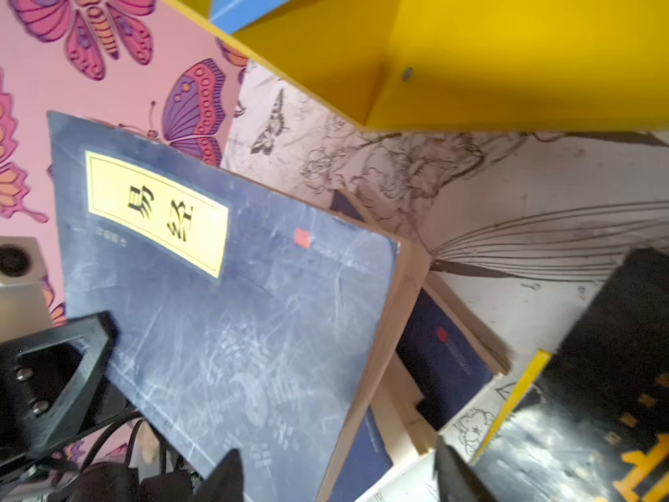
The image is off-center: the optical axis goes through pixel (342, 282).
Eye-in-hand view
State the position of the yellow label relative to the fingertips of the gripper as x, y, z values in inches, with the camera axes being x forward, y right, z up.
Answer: 2.7, -4.0, 3.5
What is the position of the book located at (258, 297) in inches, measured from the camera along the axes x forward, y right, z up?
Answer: 5.2, -1.3, -0.2
